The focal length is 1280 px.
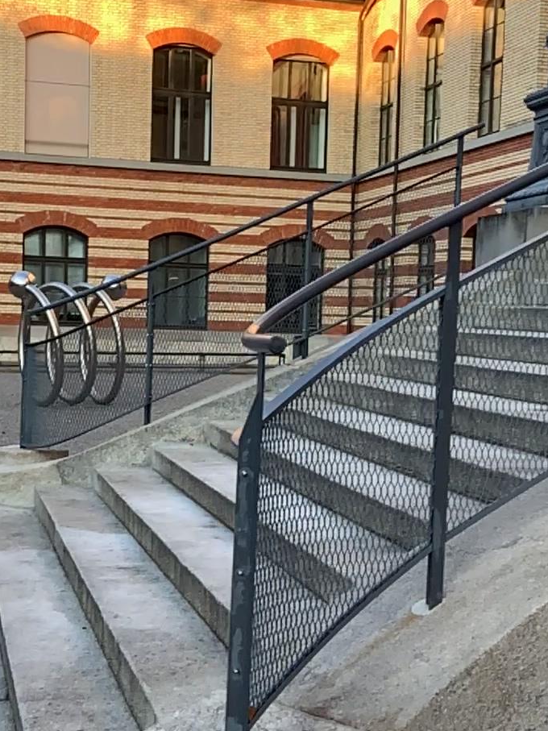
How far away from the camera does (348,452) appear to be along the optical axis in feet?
10.0

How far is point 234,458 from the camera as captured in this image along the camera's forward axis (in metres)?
2.67

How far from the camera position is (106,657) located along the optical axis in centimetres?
413

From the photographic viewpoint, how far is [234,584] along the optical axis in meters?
2.40

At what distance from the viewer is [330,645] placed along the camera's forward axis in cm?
311

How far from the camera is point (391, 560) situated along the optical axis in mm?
3143

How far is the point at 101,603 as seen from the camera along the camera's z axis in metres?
4.65
